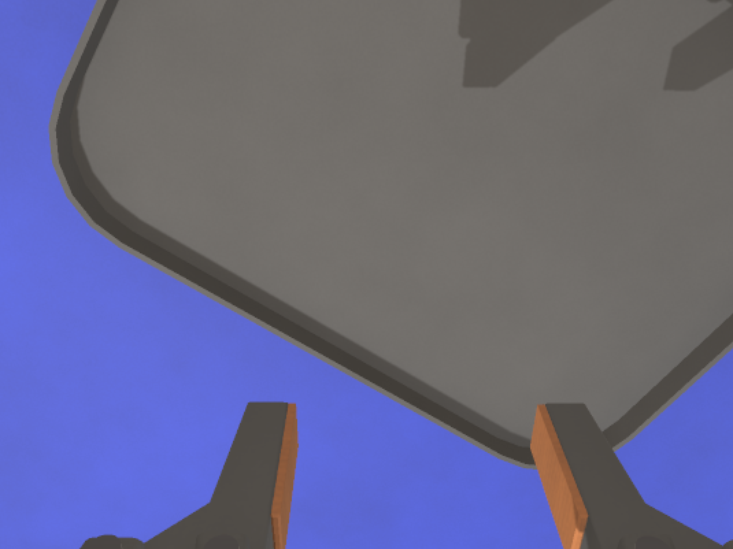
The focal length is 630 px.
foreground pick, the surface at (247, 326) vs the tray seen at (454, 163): the tray seen at (454, 163)
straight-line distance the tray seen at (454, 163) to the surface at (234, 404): 0.123 m
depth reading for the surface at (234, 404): 0.241 m
